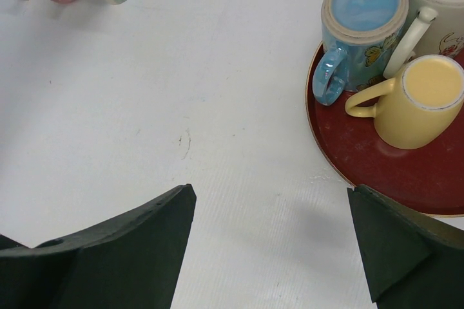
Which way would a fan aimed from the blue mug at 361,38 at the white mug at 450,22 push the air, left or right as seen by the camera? Right.
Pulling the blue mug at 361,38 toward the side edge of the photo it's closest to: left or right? Right.
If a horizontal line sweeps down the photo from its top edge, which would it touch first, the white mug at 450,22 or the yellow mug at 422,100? The white mug.
